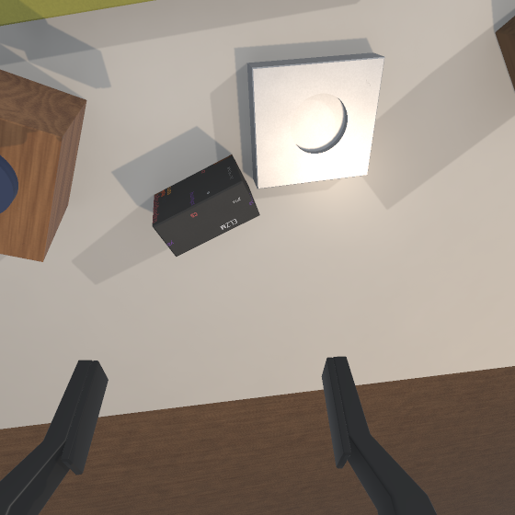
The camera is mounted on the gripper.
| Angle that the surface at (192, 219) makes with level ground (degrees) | 0 |
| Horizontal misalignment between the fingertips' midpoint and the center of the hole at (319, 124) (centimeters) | 8.1 |
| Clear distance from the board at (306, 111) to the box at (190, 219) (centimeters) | 0.4 |
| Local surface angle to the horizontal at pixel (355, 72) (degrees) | 0 |
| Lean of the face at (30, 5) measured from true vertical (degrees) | 90 |
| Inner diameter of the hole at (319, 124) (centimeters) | 3.2 |
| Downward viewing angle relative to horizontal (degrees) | 52 |
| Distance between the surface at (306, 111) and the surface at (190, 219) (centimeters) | 8.4 |
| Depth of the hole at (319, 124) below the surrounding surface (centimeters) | 0.4 |
